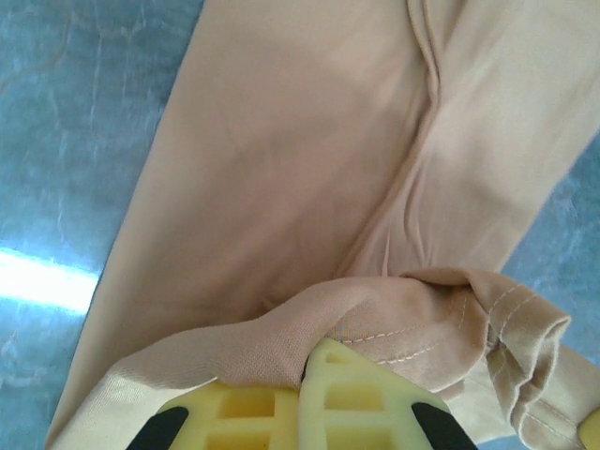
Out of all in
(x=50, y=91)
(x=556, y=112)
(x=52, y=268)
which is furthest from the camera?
(x=556, y=112)

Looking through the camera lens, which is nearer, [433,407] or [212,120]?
[433,407]

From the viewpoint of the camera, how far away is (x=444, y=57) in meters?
0.158

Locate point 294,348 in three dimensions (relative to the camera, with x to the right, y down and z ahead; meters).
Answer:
(0.000, 0.025, 0.074)

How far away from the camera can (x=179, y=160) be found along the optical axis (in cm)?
13.3

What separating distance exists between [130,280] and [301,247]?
0.073 metres

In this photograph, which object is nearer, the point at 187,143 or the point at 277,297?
the point at 187,143

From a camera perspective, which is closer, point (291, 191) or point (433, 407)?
point (433, 407)

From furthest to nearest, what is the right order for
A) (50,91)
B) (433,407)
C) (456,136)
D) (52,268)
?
1. (456,136)
2. (52,268)
3. (50,91)
4. (433,407)

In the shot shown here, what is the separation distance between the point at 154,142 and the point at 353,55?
8.2cm

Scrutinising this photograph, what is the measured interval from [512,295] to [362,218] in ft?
0.259

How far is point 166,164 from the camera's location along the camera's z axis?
0.432 ft

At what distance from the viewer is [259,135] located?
0.141m

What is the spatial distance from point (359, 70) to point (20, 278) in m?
0.147

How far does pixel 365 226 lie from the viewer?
0.592 ft

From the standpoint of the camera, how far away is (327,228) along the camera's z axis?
0.565 ft

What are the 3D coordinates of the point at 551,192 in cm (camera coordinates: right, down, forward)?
(16.1, -2.1, 22.9)

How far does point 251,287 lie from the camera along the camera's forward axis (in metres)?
0.169

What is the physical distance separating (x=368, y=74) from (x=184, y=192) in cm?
8.7

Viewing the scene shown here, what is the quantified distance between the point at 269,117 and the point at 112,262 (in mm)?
81

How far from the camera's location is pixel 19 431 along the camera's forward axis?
154mm

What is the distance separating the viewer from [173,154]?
0.431 feet

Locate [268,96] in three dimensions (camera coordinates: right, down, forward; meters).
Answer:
(-0.010, -0.048, 0.136)
